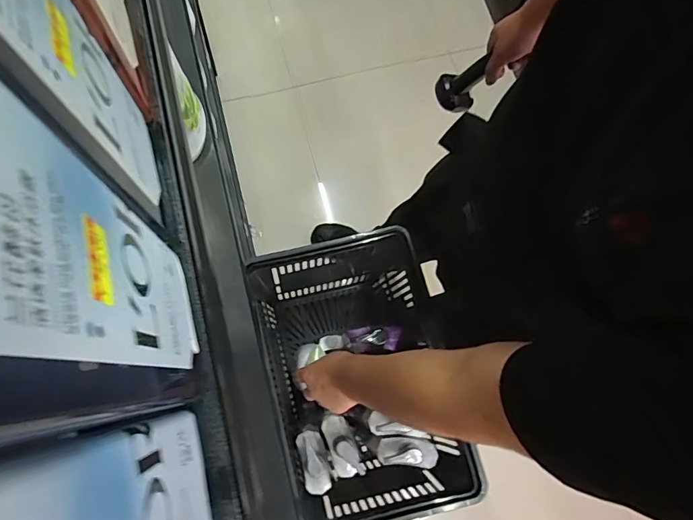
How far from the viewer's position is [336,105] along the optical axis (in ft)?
5.706

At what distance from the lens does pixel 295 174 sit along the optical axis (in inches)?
69.55

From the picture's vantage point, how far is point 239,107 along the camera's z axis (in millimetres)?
1599

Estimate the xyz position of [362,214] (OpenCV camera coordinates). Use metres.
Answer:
(0.063, -0.189, 1.842)

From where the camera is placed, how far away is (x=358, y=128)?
179.4 cm

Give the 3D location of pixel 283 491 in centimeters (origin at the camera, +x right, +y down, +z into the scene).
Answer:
(-8.6, 31.3, 58.6)

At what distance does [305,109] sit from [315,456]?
134.0 centimetres

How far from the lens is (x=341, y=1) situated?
1.862 m

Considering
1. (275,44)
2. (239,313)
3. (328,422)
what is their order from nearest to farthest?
(239,313) → (328,422) → (275,44)

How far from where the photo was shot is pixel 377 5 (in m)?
1.861

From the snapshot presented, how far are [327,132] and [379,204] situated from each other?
14.10 inches

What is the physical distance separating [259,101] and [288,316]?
96.2 cm

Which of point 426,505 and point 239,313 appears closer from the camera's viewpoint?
point 239,313

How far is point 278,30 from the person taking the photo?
179.3 cm

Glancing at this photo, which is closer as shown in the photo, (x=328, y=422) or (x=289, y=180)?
(x=328, y=422)

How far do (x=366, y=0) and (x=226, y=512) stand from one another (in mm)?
2054

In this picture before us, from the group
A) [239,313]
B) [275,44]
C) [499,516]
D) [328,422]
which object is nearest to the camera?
[239,313]

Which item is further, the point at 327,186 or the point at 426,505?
the point at 327,186

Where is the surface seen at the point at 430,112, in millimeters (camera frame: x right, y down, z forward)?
(324, -582, 1797)

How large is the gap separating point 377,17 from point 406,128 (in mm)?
487

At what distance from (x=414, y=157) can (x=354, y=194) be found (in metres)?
0.282

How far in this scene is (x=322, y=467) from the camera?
0.743 metres

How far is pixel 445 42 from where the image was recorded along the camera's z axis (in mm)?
1758
